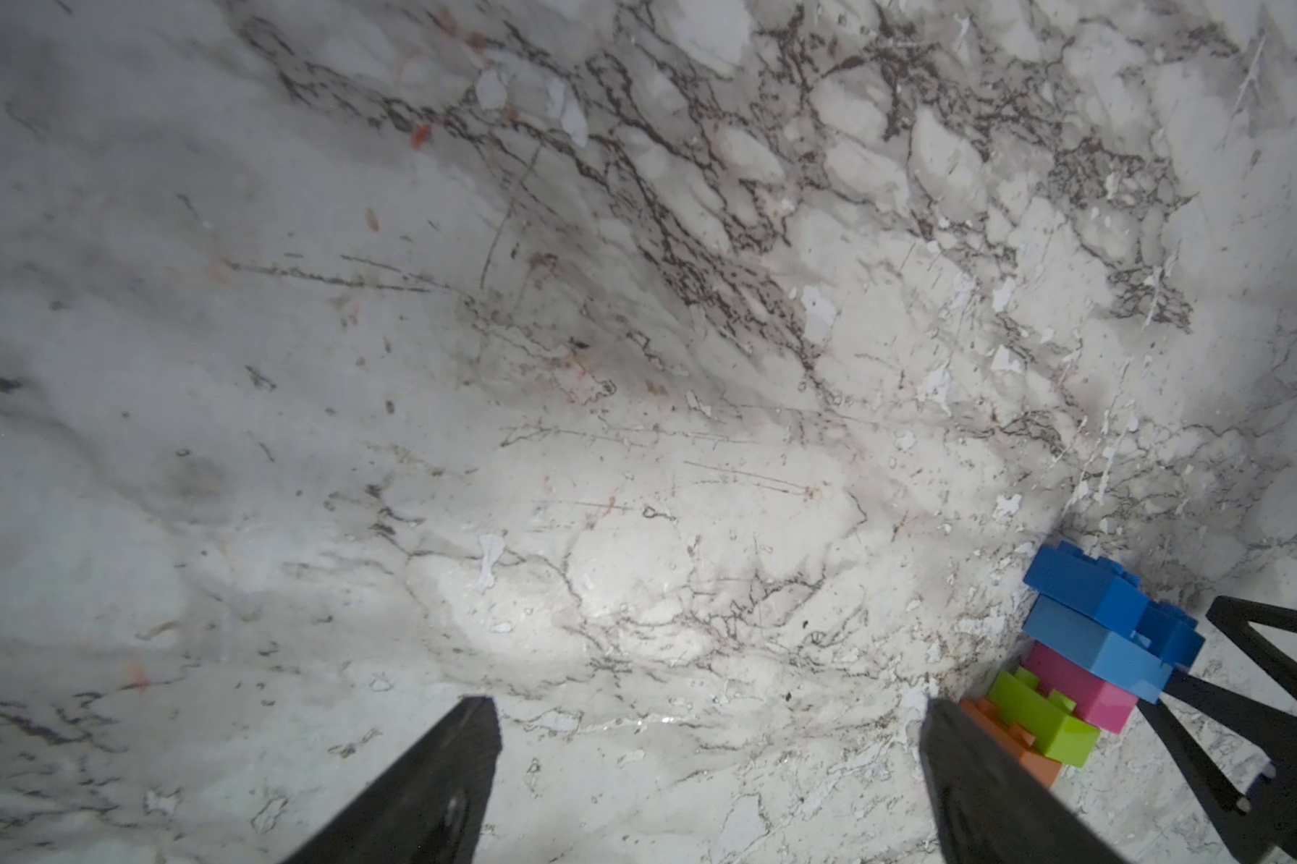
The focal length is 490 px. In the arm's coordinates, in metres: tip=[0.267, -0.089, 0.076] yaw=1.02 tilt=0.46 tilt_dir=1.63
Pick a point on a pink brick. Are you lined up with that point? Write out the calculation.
Pink brick: pixel (1083, 695)
Going straight down, the gripper lands at: (623, 570)
Error right in the picture ≈ 0.198 m
Error up in the picture ≈ -0.079 m
Picture right, in the arm's axes = (cos(yaw), sin(yaw)) = (cos(1.02), sin(1.02)) = (0.523, 0.852)
Picture up, in the arm's axes = (-sin(yaw), cos(yaw)) = (-0.852, 0.523)
Move = error right × picture right + error up × picture up = 0.198 × (0.523, 0.852) + (-0.079) × (-0.852, 0.523) = (0.171, 0.127) m
Goal = tip + move = (0.267, -0.089) + (0.171, 0.127) = (0.438, 0.038) m
Length of the move = √(0.171² + 0.127²) = 0.213 m
Lined up (within 0.02 m)? 0.213 ≥ 0.02, so no
